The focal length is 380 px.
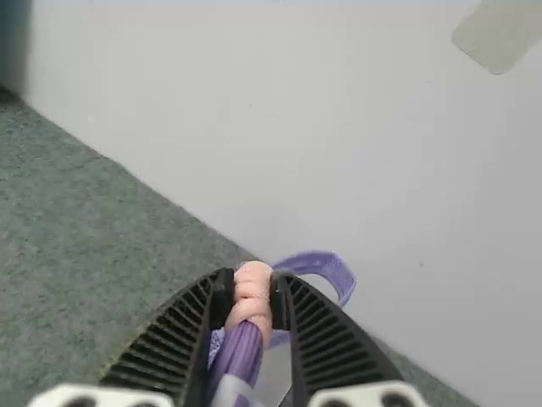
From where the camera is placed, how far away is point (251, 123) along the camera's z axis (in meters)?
0.445

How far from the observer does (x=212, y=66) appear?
432mm

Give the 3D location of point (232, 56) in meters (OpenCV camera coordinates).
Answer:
(-0.051, -0.162, 0.419)

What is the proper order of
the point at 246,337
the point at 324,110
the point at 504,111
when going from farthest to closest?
the point at 324,110, the point at 504,111, the point at 246,337

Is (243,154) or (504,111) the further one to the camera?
(243,154)

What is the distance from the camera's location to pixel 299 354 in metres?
0.089

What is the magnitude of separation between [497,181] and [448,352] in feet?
0.761

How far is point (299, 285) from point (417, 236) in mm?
349

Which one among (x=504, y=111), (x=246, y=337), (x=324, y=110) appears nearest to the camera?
(x=246, y=337)

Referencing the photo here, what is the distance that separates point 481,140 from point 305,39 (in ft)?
0.655

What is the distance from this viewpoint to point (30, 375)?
1.029ft

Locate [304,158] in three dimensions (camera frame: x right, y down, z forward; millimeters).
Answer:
(30, -53, 440)

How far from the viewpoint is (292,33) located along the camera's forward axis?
388 millimetres

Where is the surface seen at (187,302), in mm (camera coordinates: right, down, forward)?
(-25, 27, 105)

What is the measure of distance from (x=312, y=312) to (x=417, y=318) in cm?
42.1

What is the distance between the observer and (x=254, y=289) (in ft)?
0.389

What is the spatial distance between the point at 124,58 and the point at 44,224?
21.5 cm

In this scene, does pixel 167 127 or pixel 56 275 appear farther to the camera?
pixel 167 127

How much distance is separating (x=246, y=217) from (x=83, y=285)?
0.203 metres

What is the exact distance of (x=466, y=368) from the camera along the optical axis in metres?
0.485

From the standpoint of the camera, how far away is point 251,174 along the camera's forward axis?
47.3 centimetres

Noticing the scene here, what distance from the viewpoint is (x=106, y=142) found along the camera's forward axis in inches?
20.90
